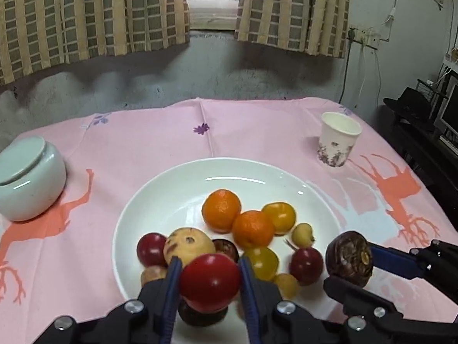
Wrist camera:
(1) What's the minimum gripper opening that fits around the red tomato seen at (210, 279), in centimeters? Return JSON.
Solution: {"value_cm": 3.1}
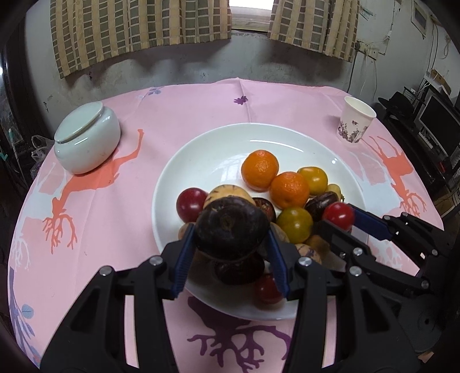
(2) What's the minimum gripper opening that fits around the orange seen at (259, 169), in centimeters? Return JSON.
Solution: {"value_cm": 3.9}
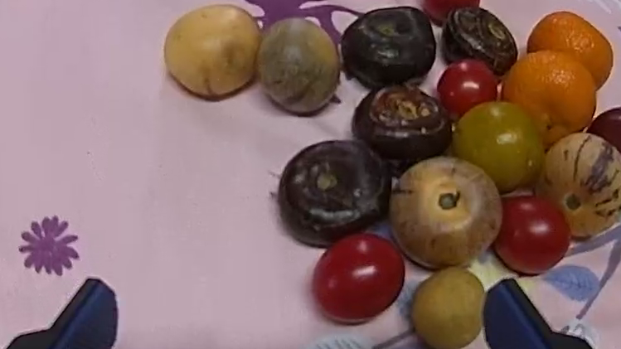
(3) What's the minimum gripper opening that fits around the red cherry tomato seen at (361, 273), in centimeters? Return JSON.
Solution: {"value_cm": 3.2}
